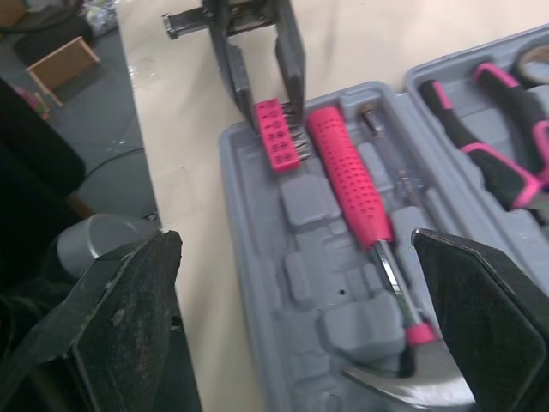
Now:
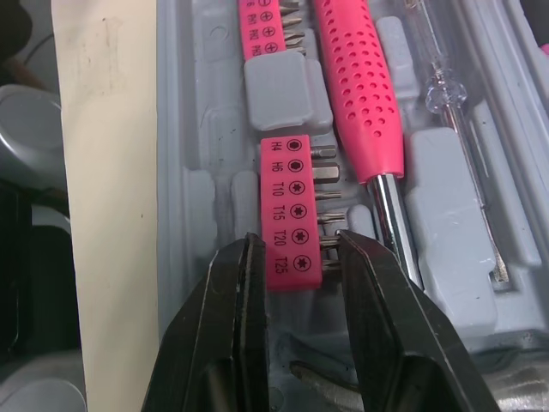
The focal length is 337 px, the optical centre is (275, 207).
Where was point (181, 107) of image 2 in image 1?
[246, 218]
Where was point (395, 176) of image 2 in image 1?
[387, 240]
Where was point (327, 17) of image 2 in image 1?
[326, 150]
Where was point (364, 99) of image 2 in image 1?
[357, 197]
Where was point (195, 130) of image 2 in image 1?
[255, 231]
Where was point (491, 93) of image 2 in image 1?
[434, 181]
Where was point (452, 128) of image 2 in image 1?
[416, 205]
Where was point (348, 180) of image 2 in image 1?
[358, 248]
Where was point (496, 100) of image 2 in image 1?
[438, 186]
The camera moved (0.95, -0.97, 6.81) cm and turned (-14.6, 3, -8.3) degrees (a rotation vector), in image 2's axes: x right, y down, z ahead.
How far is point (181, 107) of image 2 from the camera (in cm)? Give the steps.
In image 1: (246, 218)
Lens distortion: small
Without the rotation = (246, 218) rotated by (14.6, -3, 8.3) degrees = (232, 125)
Shift in x = 232 - 181 = 51 px
Pixels from centre = 232 - 275 = -43 px
Depth = (focal length × move right - pixels from centre × move ahead) / shift = (337 × 0.95 - (-43) × 6.81) / 51 = (320.15 - (-292.83)) / 51 = 612.98 / 51 = 12.0 cm
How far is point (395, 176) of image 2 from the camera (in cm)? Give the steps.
In image 1: (387, 240)
Lens distortion: small
Without the rotation = (387, 240) rotated by (14.6, -3, 8.3) degrees = (368, 168)
Shift in x = 368 - 395 = -27 px
Pixels from centre = 368 - 275 = 93 px
Depth = (focal length × move right - pixels from centre × move ahead) / shift = (337 × 0.95 - 93 × 6.81) / (-27) = (320.15 - 633.33) / (-27) = -313.18 / (-27) = 11.6 cm
